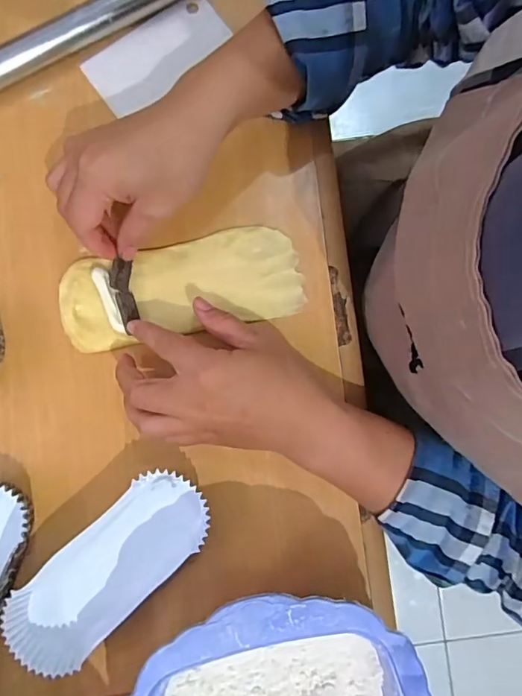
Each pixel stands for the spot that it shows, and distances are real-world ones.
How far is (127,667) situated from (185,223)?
31.3cm

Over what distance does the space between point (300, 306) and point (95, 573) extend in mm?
236

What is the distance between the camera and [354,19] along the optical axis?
0.996 feet

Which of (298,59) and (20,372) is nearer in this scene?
(298,59)

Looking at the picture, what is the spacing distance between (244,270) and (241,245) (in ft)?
0.063

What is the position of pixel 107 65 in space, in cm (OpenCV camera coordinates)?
(-11.7, -21.5, 37.3)

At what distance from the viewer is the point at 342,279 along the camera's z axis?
1.214 feet

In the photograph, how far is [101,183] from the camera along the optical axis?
0.286m

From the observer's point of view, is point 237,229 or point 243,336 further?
point 237,229

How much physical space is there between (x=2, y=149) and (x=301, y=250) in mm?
236

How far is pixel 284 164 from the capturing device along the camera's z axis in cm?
37.3

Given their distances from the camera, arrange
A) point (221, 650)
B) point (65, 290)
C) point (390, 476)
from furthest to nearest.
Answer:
point (65, 290) > point (390, 476) > point (221, 650)

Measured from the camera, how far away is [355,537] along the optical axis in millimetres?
348

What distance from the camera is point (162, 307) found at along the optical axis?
359 millimetres

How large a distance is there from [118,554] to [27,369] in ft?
0.481

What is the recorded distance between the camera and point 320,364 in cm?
36.4

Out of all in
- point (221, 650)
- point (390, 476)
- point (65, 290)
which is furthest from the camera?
point (65, 290)

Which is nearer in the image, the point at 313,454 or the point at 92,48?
the point at 313,454

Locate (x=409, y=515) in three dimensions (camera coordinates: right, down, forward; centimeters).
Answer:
(9.6, 10.8, 31.6)

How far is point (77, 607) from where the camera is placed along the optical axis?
33.7 cm

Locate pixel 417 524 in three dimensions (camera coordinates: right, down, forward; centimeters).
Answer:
(10.2, 11.5, 31.9)

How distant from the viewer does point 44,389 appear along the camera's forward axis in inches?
14.02

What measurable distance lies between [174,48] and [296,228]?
167 mm
